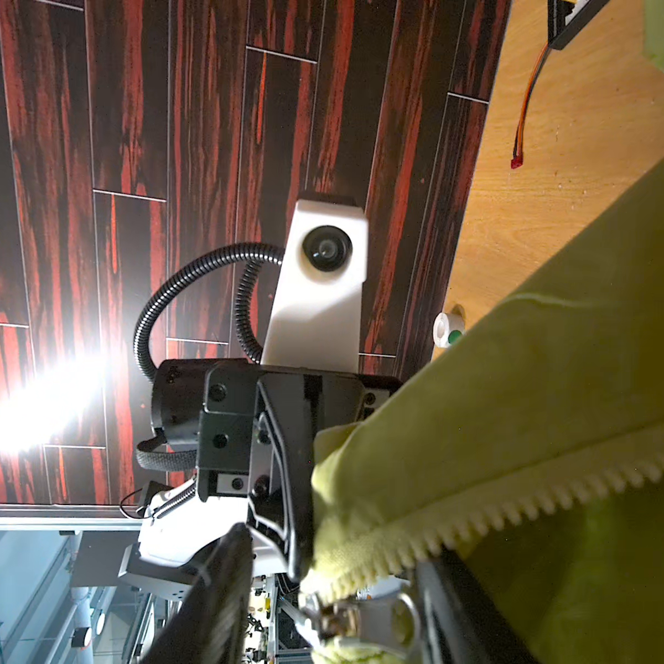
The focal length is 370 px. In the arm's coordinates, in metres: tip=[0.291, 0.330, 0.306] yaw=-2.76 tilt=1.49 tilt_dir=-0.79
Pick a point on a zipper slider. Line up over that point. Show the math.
Zipper slider: at (359, 621)
Going straight down, the gripper lands at: (322, 540)
Gap right in the image ≈ -0.008 m (measured parallel to the ground, though from here the point appears right of the landing spot)
Gap up in the image ≈ -0.015 m
Image right, in the arm's axes = (cos(yaw), sin(yaw)) = (cos(-2.76), sin(-2.76)) = (-0.928, -0.372)
Image up, in the arm's axes = (-sin(yaw), cos(yaw)) = (0.372, -0.928)
Move = gap right × image right + gap up × image up = -0.008 × (-0.928, -0.372) + (-0.015) × (0.372, -0.928) = (0.002, 0.017) m
New position = tip + move = (0.291, 0.330) + (0.002, 0.017) = (0.293, 0.347) m
Length of the move = √(0.002² + 0.017²) = 0.017 m
Lined up before moving (within 0.02 m)? 0.017 < 0.02, so yes
